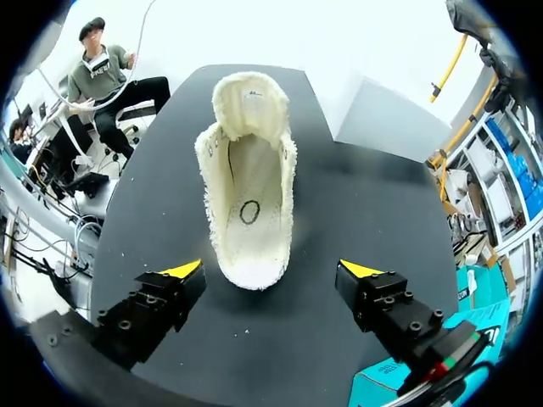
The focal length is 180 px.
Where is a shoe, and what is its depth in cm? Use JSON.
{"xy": [246, 152], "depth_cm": 25.9}
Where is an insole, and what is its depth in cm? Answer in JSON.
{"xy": [253, 228], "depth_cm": 20.3}
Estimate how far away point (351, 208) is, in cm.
24.7
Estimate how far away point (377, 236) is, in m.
0.229
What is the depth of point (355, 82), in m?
0.212
